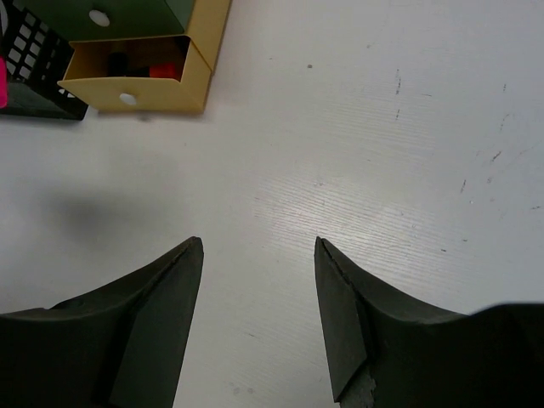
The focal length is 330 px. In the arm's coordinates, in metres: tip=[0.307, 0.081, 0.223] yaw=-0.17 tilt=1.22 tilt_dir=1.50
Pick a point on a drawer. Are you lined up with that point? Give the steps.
Drawer: at (80, 20)
Spot straight below the gripper: (320, 288)
Offset right in the image ≈ -0.257 m
Offset up in the image ≈ 0.302 m
Image right, in the arm's axes = (cos(yaw), sin(yaw)) = (cos(-0.17), sin(-0.17)) = (0.986, -0.169)
Image up, in the arm's axes = (-sin(yaw), cos(yaw)) = (0.169, 0.986)
Move = offset right · image right + offset up · image up = -0.257 · (0.986, -0.169) + 0.302 · (0.169, 0.986) = (-0.202, 0.341) m
Goal = tip + move = (0.307, 0.081) + (-0.202, 0.341) = (0.105, 0.422) m
Distance to move = √((-0.202)² + 0.341²) = 0.396 m
Lined up (within 0.02 m)? 0.396 ≥ 0.02, so no
